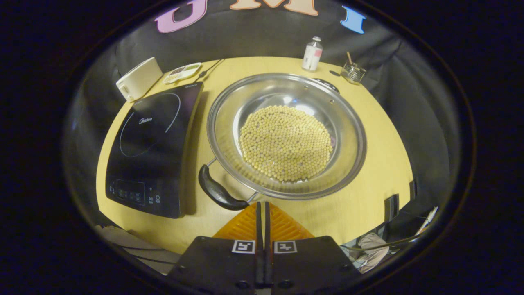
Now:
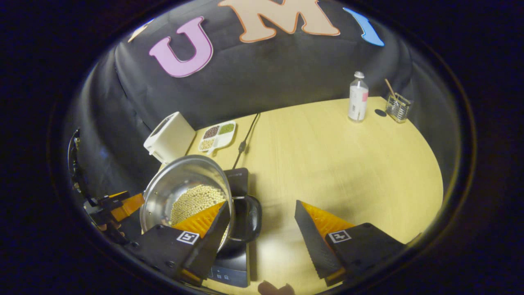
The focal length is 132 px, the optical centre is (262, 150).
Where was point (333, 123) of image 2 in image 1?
[285, 69]
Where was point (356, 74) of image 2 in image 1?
[314, 38]
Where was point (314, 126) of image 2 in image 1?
[268, 68]
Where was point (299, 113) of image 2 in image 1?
[258, 61]
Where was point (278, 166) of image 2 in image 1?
hidden
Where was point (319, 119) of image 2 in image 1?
[274, 65]
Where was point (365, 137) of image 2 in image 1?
hidden
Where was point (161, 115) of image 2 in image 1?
[139, 62]
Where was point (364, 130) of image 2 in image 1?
[313, 77]
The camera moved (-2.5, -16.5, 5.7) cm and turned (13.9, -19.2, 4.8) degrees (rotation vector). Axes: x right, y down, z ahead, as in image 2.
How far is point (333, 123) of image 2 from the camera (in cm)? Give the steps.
Same point in image 1: (285, 69)
Lens distortion: too large to triangulate
Estimated depth ≈ 38.7 cm
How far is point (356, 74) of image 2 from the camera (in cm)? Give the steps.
Same point in image 1: (314, 38)
Lens distortion: too large to triangulate
Estimated depth ≈ 24.2 cm
